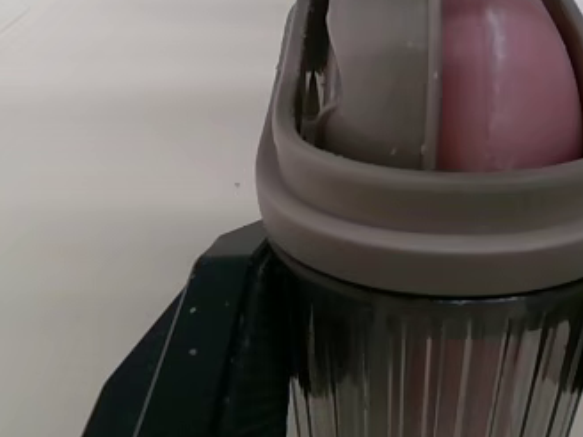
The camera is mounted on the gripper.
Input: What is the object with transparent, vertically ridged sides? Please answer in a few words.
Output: A clear ribbed container
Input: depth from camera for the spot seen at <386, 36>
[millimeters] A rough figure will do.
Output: approx. 71 millimetres
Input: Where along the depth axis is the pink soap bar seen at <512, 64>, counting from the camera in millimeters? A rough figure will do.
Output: approx. 69 millimetres
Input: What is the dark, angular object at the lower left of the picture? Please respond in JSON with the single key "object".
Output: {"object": "gripper finger"}
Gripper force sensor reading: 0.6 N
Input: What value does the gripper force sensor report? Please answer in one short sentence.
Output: The gripper force sensor reports 0.6 N.
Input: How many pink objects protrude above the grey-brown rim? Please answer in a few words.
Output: One pink object
